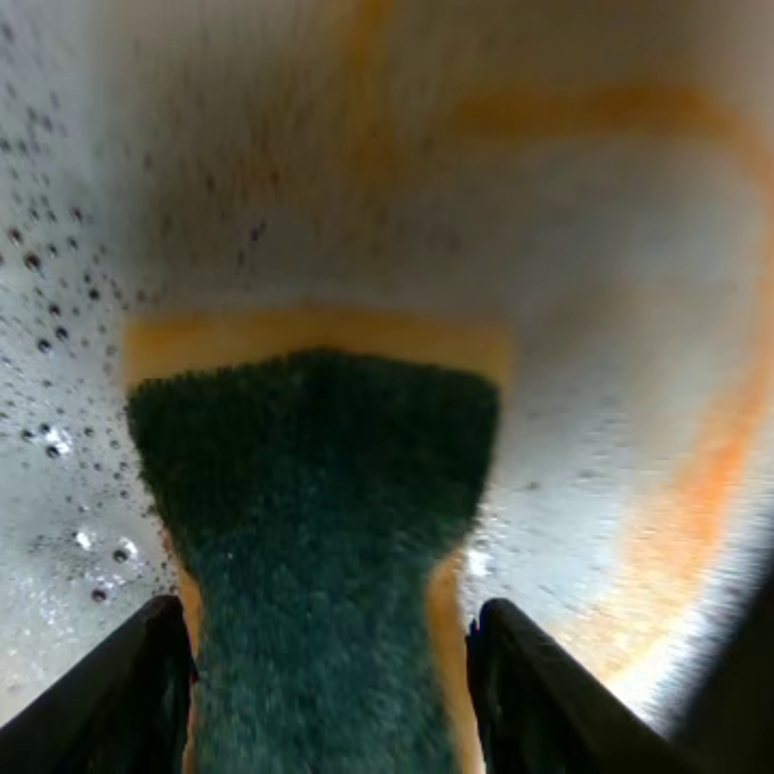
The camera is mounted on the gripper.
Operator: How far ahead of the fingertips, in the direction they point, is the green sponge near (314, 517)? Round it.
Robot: 2 cm
